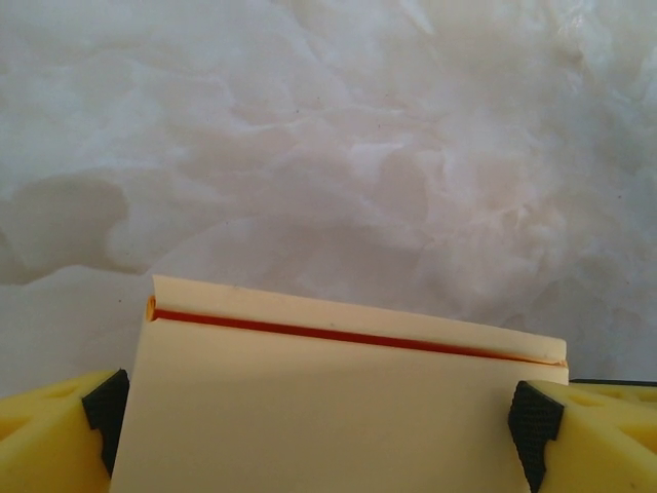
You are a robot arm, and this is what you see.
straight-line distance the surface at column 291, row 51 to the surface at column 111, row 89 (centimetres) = 5.6
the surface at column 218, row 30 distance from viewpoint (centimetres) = 12.3
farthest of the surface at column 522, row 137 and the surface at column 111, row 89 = surface at column 522, row 137
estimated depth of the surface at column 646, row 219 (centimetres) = 18.9
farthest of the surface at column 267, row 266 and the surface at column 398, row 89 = surface at column 398, row 89
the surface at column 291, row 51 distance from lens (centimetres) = 13.1
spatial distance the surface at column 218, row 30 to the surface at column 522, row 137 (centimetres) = 12.4
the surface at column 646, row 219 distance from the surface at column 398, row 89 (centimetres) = 14.0
